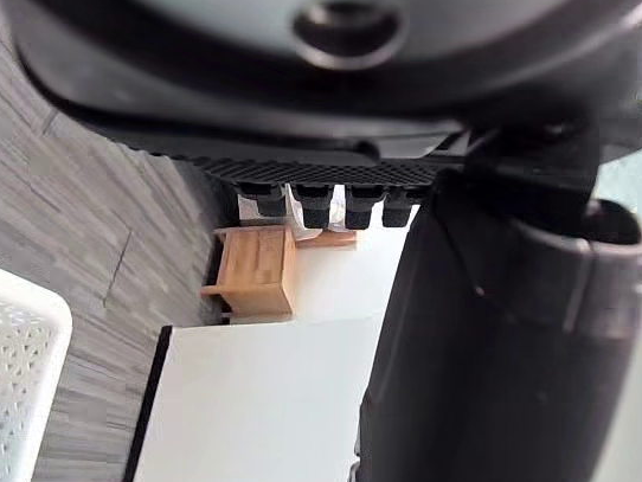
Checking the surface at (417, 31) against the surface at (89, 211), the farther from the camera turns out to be the surface at (89, 211).
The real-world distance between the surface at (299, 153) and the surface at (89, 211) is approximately 134.6 centimetres.
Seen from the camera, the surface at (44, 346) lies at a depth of 28.7 centimetres.
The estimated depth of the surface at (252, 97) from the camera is 5.2 centimetres.
